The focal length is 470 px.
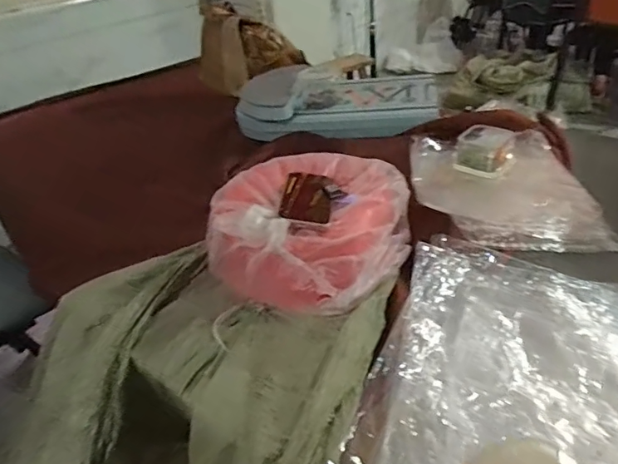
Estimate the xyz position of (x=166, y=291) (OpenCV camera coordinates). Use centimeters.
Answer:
(-21.9, 9.1, 72.9)

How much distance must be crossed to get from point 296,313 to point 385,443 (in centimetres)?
21.4

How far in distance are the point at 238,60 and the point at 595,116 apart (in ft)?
6.345

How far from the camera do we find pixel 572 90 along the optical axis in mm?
2256

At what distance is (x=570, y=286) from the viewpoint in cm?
63.1

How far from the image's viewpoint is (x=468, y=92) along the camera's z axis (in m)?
2.386

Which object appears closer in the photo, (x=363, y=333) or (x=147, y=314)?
(x=363, y=333)

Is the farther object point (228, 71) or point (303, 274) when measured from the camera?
point (228, 71)

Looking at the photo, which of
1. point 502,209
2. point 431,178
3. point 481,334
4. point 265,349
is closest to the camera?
point 481,334

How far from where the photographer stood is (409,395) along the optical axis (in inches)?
21.51

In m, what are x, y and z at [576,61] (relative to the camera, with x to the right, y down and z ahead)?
(1.252, -0.794, 2.212)

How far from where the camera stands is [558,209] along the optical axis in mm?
798

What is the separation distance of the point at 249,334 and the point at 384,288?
0.204 metres

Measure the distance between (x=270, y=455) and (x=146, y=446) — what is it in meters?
0.367

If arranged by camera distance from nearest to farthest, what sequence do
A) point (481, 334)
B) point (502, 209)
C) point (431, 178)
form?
point (481, 334)
point (502, 209)
point (431, 178)

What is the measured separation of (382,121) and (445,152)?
7.27 inches

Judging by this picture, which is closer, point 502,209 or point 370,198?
point 370,198

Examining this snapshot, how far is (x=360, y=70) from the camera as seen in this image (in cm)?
216.3

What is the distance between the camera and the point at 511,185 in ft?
2.927

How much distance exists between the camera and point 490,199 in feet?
2.848

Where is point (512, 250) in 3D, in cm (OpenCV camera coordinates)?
(31.4, 2.9, 73.0)

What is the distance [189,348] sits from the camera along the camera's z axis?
65.2cm

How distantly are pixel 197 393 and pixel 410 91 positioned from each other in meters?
0.871
